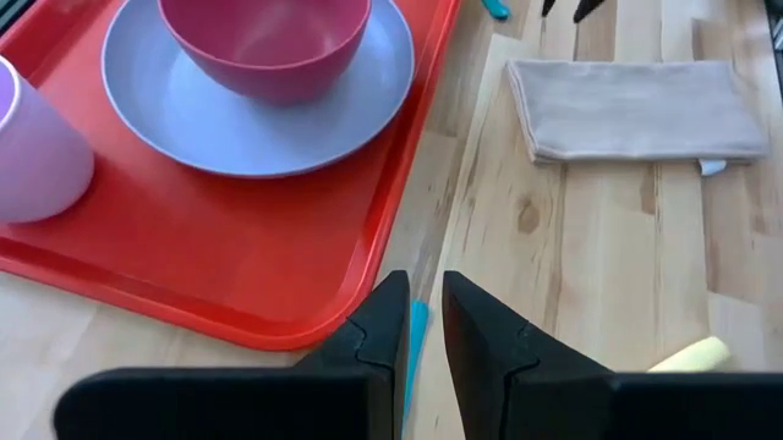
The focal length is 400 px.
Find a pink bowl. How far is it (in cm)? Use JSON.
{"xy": [273, 48], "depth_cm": 35.3}
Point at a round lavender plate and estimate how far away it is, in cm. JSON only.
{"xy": [235, 136], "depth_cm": 32.7}
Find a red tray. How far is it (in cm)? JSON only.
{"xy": [240, 258], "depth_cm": 29.3}
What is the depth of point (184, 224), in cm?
29.9
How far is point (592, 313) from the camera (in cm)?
30.4
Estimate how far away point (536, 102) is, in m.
0.379
